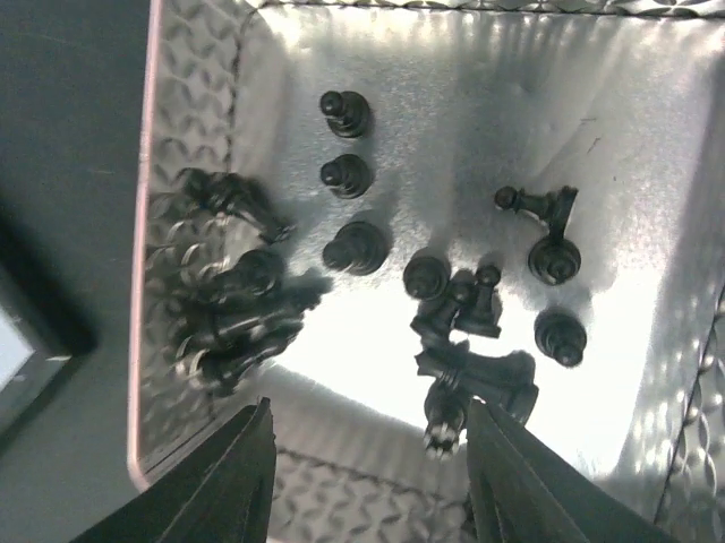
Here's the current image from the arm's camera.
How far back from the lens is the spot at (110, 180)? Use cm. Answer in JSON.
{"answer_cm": 19.2}
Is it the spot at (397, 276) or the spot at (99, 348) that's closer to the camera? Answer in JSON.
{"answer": "spot at (397, 276)"}
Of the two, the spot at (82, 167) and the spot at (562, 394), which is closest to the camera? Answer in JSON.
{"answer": "spot at (562, 394)"}
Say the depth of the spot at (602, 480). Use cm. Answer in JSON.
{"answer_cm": 15.0}
